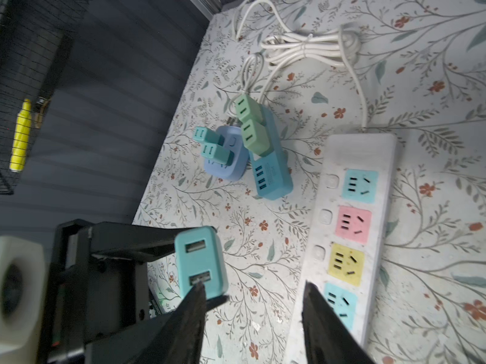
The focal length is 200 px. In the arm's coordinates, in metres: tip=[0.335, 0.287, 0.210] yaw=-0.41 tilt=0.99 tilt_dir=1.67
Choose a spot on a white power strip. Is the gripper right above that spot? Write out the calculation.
White power strip: pixel (344, 241)
Where the gripper would land: (345, 272)
Offset right in the picture ~ 0.004 m
Offset up in the picture ~ 0.029 m
Picture right, in the arm's axes = (cos(yaw), sin(yaw)) = (cos(-0.41), sin(-0.41)) = (0.917, -0.399)
Picture up, in the arm's axes = (-sin(yaw), cos(yaw)) = (0.399, 0.917)
Move = offset right * picture right + offset up * picture up = 0.004 * (0.917, -0.399) + 0.029 * (0.399, 0.917) = (0.015, 0.025) m
New position = tip + move = (0.335, 0.287) + (0.015, 0.025) = (0.350, 0.312) m
Distance to move = sqrt(0.015**2 + 0.025**2) = 0.029 m
Lined up (within 0.02 m)? 0.029 >= 0.02, so no
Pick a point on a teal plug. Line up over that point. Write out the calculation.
Teal plug: pixel (214, 152)
Where the gripper would land: (345, 272)
Offset right in the picture ~ -0.170 m
Offset up in the picture ~ 0.171 m
Picture right, in the arm's axes = (cos(yaw), sin(yaw)) = (cos(-0.41), sin(-0.41)) = (0.917, -0.399)
Picture up, in the arm's axes = (-sin(yaw), cos(yaw)) = (0.399, 0.917)
Move = offset right * picture right + offset up * picture up = -0.170 * (0.917, -0.399) + 0.171 * (0.399, 0.917) = (-0.088, 0.225) m
New position = tip + move = (0.335, 0.287) + (-0.088, 0.225) = (0.247, 0.512) m
Distance to move = sqrt((-0.088)**2 + 0.225**2) = 0.242 m
Already lined up (within 0.02 m)? 0.242 >= 0.02, so no
